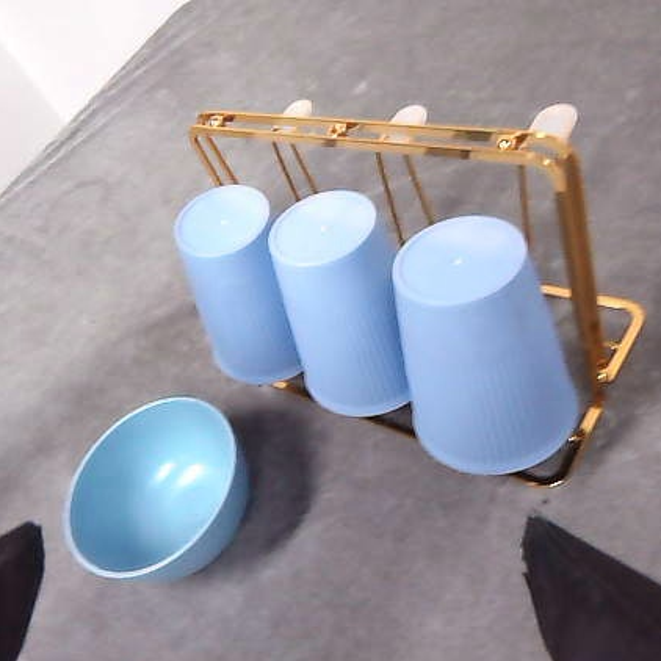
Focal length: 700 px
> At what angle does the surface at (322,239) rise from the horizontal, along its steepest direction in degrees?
6
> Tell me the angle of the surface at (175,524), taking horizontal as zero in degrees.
5
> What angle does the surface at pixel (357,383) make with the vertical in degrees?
8
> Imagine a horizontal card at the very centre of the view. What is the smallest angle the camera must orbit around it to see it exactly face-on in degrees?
45
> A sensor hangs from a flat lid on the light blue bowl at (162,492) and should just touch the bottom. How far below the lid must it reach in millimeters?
48
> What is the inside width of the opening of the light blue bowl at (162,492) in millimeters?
112
